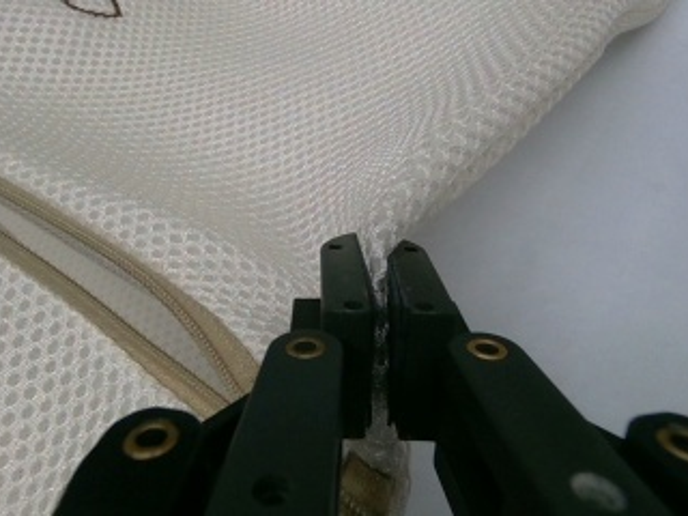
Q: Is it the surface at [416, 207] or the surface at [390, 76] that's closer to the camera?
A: I'd say the surface at [416, 207].
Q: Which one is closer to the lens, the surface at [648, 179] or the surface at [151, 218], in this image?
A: The surface at [151, 218] is nearer.
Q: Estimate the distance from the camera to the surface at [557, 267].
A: Maybe 146 mm.
